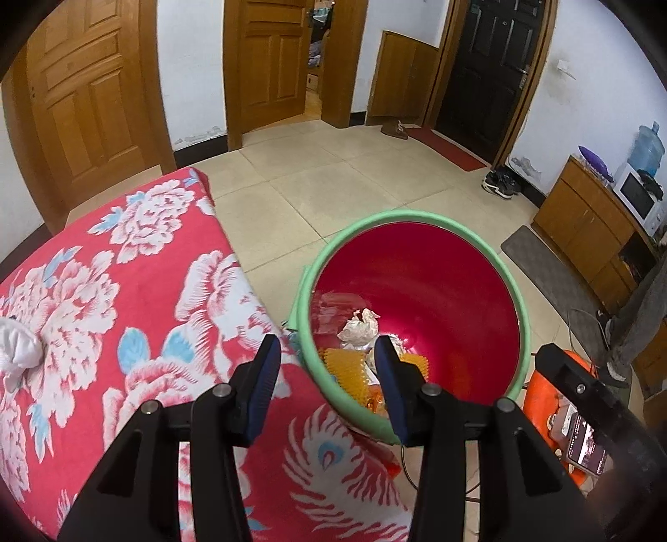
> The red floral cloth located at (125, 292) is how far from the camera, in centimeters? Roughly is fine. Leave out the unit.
17
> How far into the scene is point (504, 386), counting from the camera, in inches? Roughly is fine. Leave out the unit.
7
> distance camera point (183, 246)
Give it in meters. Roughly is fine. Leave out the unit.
0.21
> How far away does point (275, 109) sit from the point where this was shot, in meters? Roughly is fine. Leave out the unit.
1.69
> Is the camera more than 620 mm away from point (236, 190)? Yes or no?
yes
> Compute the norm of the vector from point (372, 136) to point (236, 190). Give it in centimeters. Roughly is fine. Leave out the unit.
119
